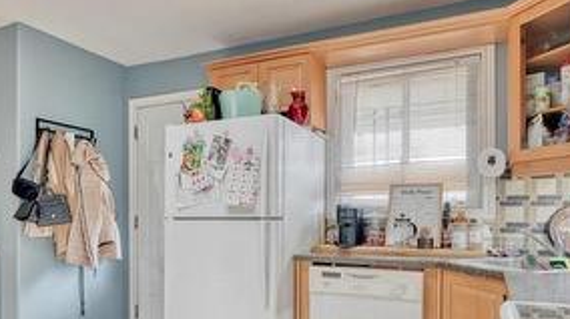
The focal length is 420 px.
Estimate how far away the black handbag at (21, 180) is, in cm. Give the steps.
Endpoints: (29, 155), (35, 200)
Actual size ≈ 30.5 cm
Size in the image = √((35 - 29)² + (200 - 155)²) = 45 px
Depth = focal length · actual size / size in the image = 420 · 30.5 / 45 = 284.7 cm
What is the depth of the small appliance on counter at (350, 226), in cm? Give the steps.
Endpoints: (348, 205), (351, 247)
Actual size ≈ 26.5 cm
Size in the image = √((351 - 348)² + (247 - 205)²) = 42 px
Depth = focal length · actual size / size in the image = 420 · 26.5 / 42 = 265.0 cm
